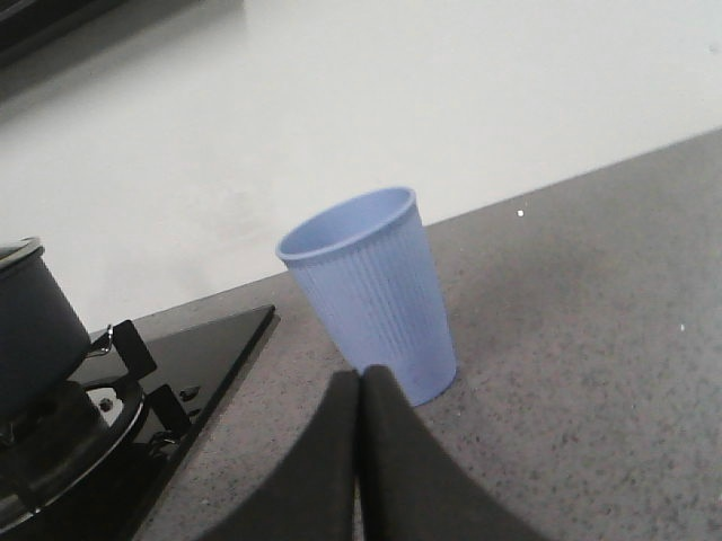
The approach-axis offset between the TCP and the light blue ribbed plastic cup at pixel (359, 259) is 144mm.
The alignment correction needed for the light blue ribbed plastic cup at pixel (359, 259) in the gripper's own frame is 1mm to the left and 20mm down.
